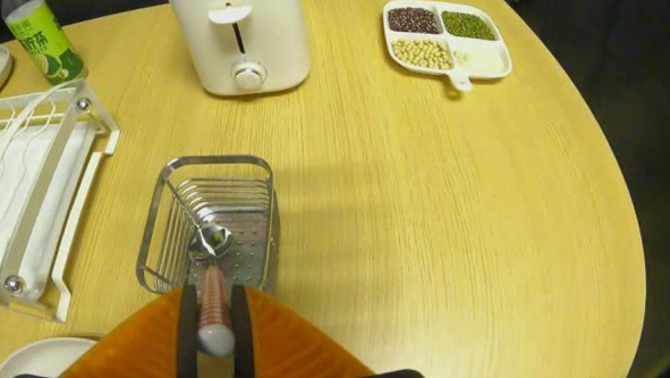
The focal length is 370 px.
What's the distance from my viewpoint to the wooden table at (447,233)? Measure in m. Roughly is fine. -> 0.31 meters
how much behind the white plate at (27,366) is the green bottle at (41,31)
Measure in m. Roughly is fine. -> 0.10 meters
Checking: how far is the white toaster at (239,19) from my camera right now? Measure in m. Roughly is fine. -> 0.27 meters
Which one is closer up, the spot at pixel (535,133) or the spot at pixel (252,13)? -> The spot at pixel (252,13)
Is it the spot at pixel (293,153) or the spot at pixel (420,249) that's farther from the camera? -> The spot at pixel (293,153)
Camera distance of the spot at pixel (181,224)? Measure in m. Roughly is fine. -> 0.26 meters
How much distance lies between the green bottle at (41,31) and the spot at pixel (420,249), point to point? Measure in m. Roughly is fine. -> 0.49 meters
